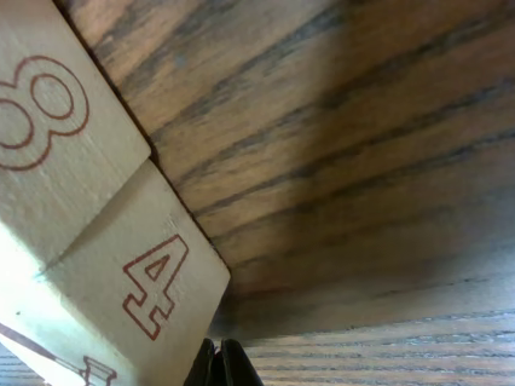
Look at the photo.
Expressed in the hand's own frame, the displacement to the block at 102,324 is 15 millimeters left, 34 millimeters up and 28 millimeters back.
